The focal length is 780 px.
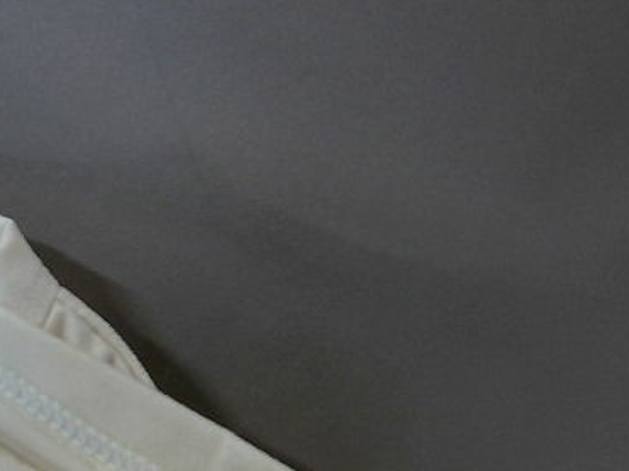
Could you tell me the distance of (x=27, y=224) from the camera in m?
0.211

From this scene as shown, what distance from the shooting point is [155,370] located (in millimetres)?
206

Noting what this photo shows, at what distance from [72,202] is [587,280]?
5.22 inches

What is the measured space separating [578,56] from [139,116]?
0.109m

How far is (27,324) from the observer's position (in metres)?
0.192

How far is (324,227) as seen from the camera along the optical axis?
20.0 cm

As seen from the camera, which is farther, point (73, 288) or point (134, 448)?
point (73, 288)

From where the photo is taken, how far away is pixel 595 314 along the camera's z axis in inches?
7.51

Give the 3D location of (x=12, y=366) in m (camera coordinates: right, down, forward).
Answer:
(-0.076, 0.033, 0.191)

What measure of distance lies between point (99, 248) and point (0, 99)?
0.051 m

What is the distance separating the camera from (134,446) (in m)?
0.185

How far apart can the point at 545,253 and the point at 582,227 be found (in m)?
0.010

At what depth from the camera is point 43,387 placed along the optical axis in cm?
18.9

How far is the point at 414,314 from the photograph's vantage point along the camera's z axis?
0.196 metres

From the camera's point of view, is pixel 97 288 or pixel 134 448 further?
pixel 97 288

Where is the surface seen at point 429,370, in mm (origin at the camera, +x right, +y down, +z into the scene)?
(28, 33, 196)

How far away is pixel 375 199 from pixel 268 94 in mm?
38

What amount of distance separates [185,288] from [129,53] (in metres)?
0.065

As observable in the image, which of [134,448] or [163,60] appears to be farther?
[163,60]

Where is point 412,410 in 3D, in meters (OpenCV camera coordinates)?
(0.024, 0.044, 0.196)

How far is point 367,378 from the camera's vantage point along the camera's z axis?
0.648ft
